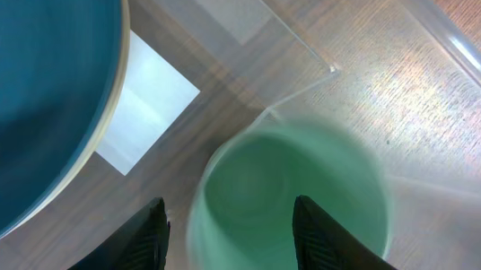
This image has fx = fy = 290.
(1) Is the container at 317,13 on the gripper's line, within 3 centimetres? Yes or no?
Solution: no
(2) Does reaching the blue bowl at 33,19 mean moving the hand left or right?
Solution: left
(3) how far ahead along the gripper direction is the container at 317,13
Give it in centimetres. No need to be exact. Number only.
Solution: 15
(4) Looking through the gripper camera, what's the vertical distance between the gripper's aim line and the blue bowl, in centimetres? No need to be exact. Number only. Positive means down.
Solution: -5
